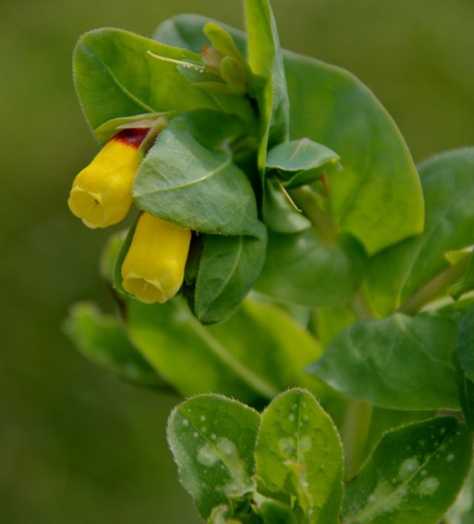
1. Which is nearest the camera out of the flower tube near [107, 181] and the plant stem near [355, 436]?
flower tube
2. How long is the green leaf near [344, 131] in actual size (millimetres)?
65
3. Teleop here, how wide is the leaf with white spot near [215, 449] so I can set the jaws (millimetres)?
20
